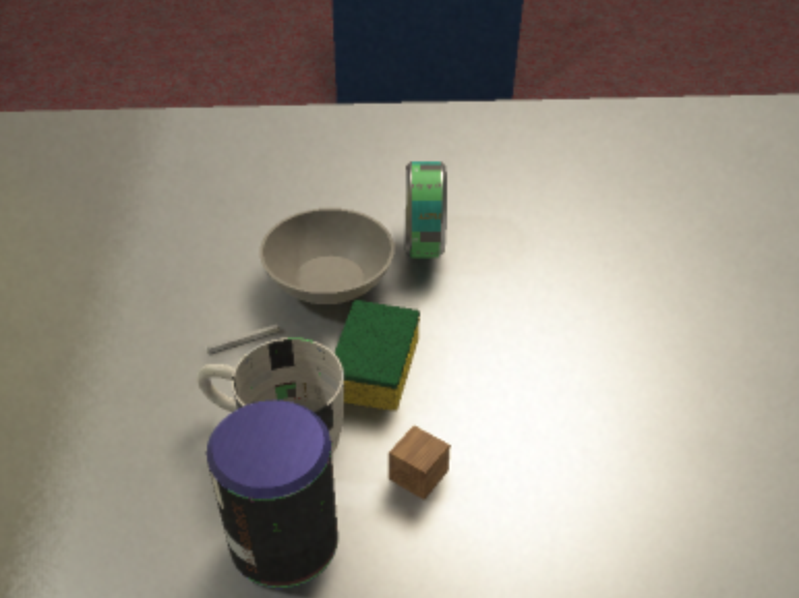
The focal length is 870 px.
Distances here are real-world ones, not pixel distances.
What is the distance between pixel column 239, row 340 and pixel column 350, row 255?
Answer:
14 cm.
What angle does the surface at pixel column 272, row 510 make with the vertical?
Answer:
0 degrees.
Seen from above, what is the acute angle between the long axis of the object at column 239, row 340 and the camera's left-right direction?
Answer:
26 degrees.
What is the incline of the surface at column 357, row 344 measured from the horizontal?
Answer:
0 degrees.
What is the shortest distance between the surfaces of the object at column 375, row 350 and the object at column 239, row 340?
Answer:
6 cm.
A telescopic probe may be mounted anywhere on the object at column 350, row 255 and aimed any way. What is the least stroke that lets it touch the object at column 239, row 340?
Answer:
3 cm.
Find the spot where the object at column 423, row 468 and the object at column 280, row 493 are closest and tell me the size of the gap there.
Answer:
5 cm.
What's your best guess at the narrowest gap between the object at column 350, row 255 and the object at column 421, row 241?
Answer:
1 cm.
